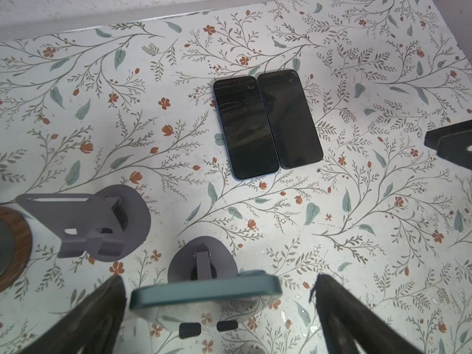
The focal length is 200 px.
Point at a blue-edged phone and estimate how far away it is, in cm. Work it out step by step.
Position in the image: (238, 100)
Edges: (234, 78), (257, 176)
Size in pixels = sqrt((257 - 234)^2 + (176 - 78)^2) = 101 px
Physical size: about 14.5 cm
Distance = focal length * physical size / size in pixels = 200 * 14.5 / 101 = 28.7 cm
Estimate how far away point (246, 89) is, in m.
0.31
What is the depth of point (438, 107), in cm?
37.0
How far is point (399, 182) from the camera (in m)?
0.32
